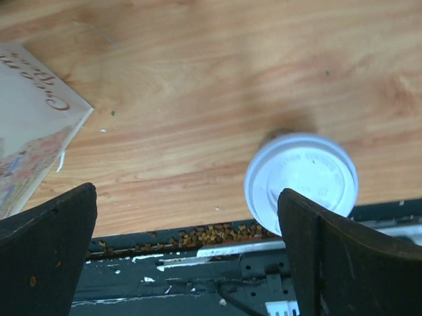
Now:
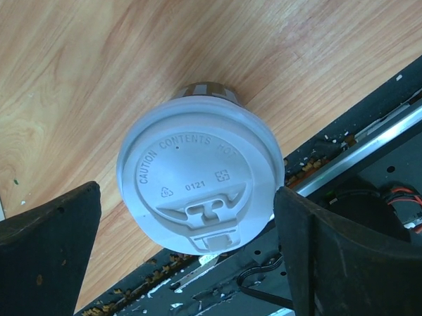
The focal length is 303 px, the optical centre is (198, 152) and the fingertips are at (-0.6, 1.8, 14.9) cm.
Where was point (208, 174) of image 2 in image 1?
[316, 187]
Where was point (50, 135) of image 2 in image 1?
[171, 99]
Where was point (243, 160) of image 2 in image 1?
[342, 190]
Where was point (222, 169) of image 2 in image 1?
[326, 188]
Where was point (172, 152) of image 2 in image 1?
[309, 163]
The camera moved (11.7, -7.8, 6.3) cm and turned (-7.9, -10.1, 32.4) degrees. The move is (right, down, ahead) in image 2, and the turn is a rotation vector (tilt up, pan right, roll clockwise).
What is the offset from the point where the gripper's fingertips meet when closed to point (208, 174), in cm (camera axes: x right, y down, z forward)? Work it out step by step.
Same point in image 1: (316, 187)
Lens distortion: small
Without the rotation = (316, 187) rotated by (7.9, 10.1, -32.4) degrees = (370, 57)
Disparity in x = 370 - 208 = 162 px
Pixels from centre = 370 - 198 = 172 px
Depth = (focal length * move right - pixels from centre * move ahead) / disparity = (303 * 11.7 - 172 * 6.3) / 162 = (3545.1 - 1083.6) / 162 = 2461.5 / 162 = 15.2 cm
Right of the camera = (x - centre x) * depth / focal length = (208 - 198) * 15.2 / 303 = 0.5 cm
Down from the camera = (y - centre y) * depth / focal length = (174 - 152) * 15.2 / 303 = 1.1 cm
Offset = (right, down, depth) - fingertips = (0.5, 1.1, 15.2) - (-0.6, 1.8, 14.9) = (1.1, -0.7, 0.3) cm
Between the fingers? maybe
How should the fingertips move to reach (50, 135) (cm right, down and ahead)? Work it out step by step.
Same point in image 1: (171, 99)
Lens distortion: small
Without the rotation = (171, 99) rotated by (7.9, 10.1, -32.4) degrees = (185, 66)
Disparity in x = 185 - 50 = 135 px
Pixels from centre = 185 - 198 = -13 px
Depth = (focal length * move right - pixels from centre * move ahead) / disparity = (303 * 11.7 - (-13) * 6.3) / 135 = (3545.1 - (-81.9)) / 135 = 3627 / 135 = 26.9 cm
Right of the camera = (x - centre x) * depth / focal length = (50 - 198) * 26.9 / 303 = -13.1 cm
Down from the camera = (y - centre y) * depth / focal length = (135 - 152) * 26.9 / 303 = -1.5 cm
Offset = (right, down, depth) - fingertips = (-13.1, -1.5, 26.9) - (-0.6, 1.8, 14.9) = (-12.5, -3.3, 12.0) cm
Between the fingers? no
